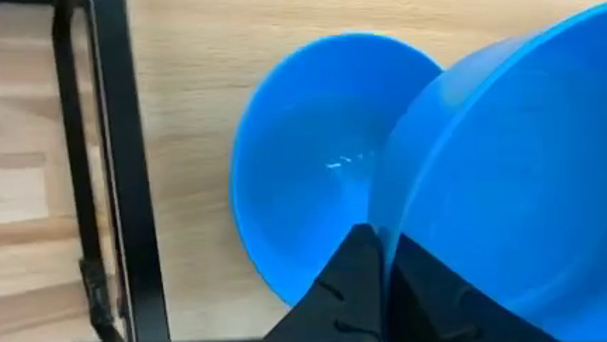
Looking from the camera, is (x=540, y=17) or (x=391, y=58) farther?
(x=540, y=17)

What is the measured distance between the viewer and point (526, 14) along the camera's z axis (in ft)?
0.951

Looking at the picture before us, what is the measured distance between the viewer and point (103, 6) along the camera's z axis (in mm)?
169

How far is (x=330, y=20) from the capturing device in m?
0.236

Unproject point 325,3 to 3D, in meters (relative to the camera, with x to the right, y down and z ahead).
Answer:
(0.012, -0.087, 0.236)

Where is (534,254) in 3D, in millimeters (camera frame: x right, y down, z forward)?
(82, 29, 154)

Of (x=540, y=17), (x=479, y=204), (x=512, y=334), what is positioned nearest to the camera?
(x=512, y=334)

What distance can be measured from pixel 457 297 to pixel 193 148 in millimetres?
160

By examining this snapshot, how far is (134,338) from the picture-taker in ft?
0.540

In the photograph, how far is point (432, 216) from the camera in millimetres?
136

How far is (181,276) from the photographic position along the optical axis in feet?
0.675

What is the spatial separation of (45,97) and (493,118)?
1.053ft

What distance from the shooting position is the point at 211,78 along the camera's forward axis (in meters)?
0.213

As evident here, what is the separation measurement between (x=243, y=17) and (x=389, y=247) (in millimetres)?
164

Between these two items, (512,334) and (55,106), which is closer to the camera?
(512,334)

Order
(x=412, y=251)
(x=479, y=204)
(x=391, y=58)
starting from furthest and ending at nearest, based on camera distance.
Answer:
(x=391, y=58) → (x=479, y=204) → (x=412, y=251)

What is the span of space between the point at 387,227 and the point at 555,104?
7.9 centimetres

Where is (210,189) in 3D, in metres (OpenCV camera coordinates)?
(-0.042, 0.008, 0.210)

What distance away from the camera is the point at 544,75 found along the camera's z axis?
0.126 m

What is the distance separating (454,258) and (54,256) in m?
0.294

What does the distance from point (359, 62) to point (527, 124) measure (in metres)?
0.088

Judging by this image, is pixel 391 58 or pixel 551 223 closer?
pixel 551 223

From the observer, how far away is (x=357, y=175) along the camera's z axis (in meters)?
0.213
